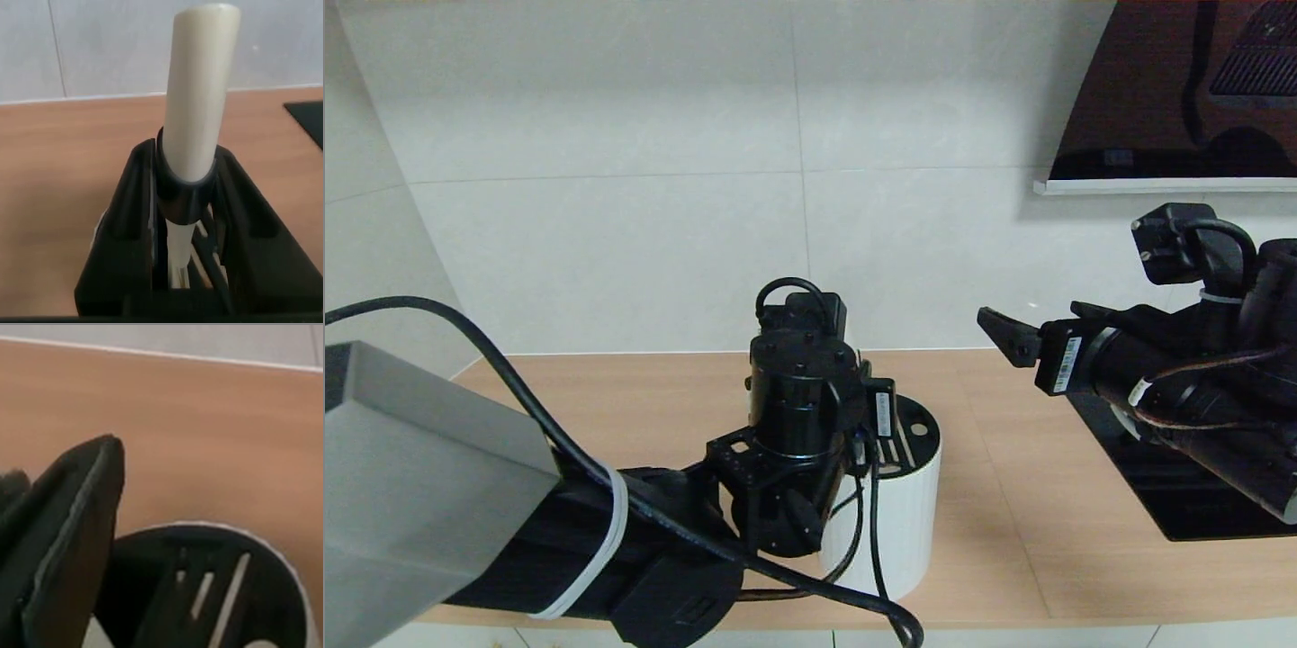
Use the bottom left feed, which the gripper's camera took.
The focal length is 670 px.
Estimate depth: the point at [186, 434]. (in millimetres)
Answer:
It's roughly 784 mm from the lens.
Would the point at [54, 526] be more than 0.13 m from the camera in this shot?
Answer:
No.
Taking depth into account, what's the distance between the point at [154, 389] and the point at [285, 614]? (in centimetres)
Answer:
Best guess: 59.4 cm.
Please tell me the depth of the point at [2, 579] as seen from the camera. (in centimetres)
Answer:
9.3 cm, roughly.
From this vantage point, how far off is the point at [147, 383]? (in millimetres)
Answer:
Close to 891 mm.
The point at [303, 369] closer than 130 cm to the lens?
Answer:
Yes.
